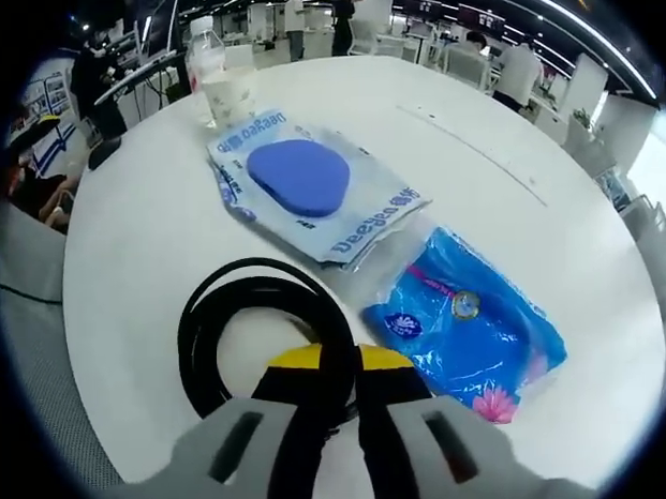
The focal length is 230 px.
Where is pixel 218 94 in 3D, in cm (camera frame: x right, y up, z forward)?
(-13.1, 17.4, 18.7)

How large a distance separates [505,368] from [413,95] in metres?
0.484

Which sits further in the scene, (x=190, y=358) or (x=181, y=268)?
(x=181, y=268)

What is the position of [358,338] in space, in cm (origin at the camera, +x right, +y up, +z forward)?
(1.5, -5.4, 12.9)

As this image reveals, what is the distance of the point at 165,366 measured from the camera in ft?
0.351

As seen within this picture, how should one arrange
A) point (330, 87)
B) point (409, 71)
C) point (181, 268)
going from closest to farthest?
point (181, 268) → point (330, 87) → point (409, 71)

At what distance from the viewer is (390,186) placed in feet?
0.602

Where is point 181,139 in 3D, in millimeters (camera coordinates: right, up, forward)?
(-230, 165, 257)

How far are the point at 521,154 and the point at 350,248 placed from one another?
0.417m

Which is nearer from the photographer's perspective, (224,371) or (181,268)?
(224,371)

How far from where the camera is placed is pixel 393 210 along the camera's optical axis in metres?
0.161

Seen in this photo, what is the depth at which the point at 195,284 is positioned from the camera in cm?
14.2

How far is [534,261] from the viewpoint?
0.532ft

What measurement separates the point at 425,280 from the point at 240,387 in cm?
12.6

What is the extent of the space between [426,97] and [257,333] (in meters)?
0.510

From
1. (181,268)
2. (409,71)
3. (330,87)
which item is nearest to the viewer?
(181,268)

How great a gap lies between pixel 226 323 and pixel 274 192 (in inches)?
4.28

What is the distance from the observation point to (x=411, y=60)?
2.421 meters

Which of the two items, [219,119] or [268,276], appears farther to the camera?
[219,119]

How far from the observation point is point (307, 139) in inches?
8.45

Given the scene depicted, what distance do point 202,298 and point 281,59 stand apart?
5567 millimetres

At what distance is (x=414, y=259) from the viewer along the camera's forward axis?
120 millimetres

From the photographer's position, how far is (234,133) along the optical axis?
0.707ft
